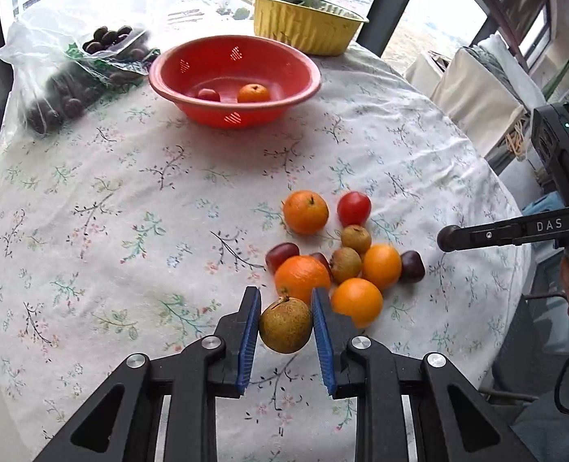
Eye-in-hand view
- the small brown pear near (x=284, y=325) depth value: 10.4 centimeters
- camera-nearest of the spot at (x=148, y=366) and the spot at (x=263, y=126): The spot at (x=148, y=366)
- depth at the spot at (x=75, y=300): 14.5 centimeters
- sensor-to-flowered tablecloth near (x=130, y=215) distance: 19.1 centimeters
